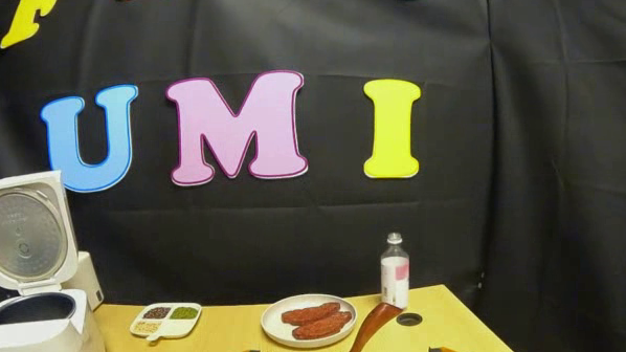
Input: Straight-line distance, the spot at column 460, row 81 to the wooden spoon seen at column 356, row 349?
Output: 923mm
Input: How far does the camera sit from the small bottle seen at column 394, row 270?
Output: 664mm
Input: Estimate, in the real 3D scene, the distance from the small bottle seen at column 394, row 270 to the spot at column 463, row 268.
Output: 478mm
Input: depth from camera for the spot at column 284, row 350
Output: 546mm
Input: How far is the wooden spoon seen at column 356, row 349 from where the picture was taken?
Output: 358mm
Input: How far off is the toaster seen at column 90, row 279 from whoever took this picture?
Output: 699mm
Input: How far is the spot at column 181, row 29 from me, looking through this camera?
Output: 791mm
